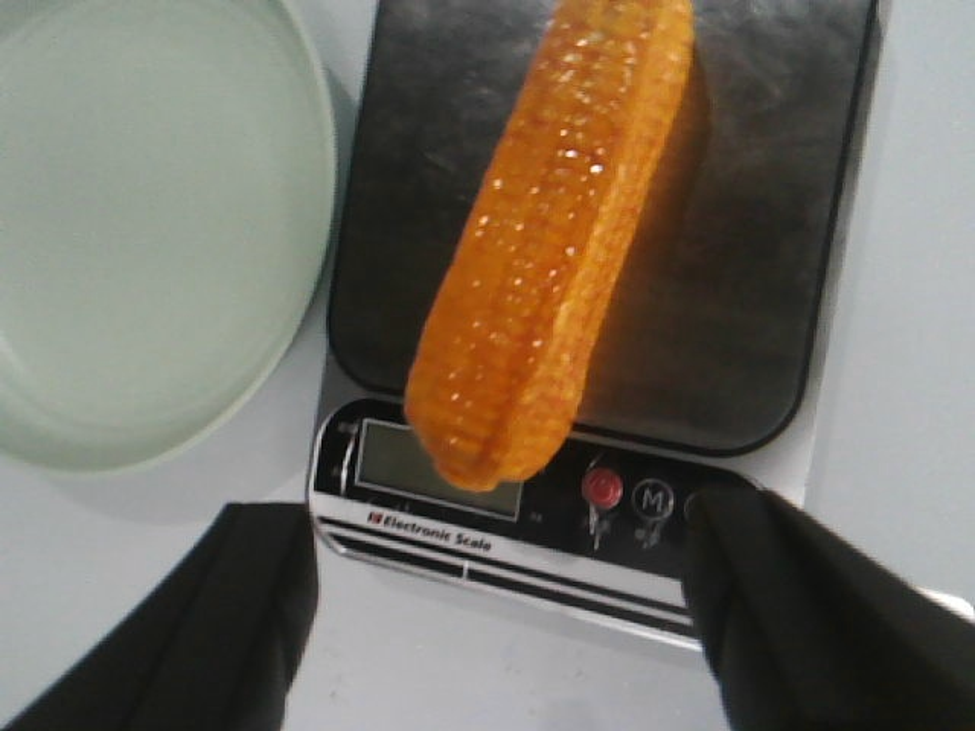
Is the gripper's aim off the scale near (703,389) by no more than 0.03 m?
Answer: No.
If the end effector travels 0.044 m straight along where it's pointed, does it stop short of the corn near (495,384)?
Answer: Yes.
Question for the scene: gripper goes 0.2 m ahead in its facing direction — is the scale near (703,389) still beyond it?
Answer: No.
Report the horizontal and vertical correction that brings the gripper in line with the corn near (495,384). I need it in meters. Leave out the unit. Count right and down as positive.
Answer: [-0.001, -0.003]
